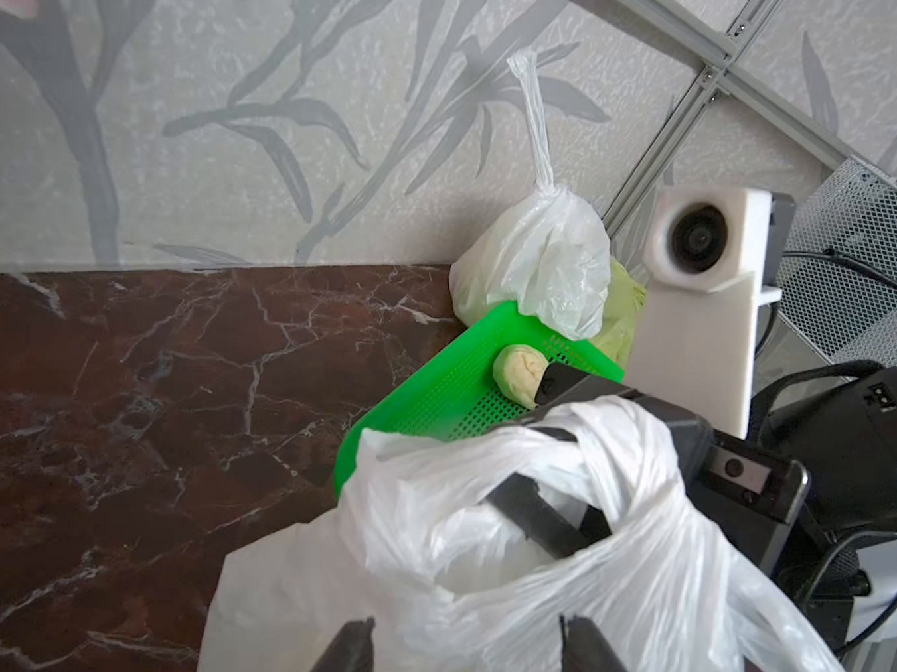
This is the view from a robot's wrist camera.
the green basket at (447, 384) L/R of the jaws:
Left.
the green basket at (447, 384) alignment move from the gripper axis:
Left 2.2 centimeters, down 11.5 centimeters.
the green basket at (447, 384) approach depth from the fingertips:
34.8 centimeters.
